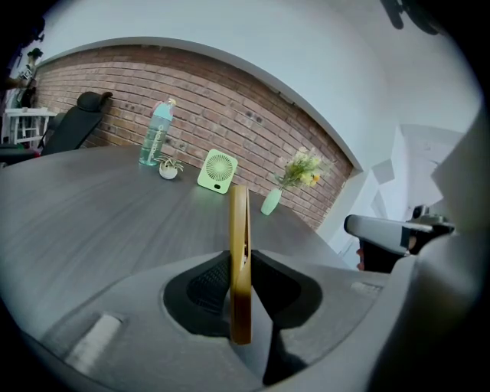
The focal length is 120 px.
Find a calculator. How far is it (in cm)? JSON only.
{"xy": [238, 246], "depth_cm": 10.2}
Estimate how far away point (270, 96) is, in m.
0.600
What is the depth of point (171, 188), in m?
0.323
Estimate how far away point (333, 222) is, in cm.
96.1
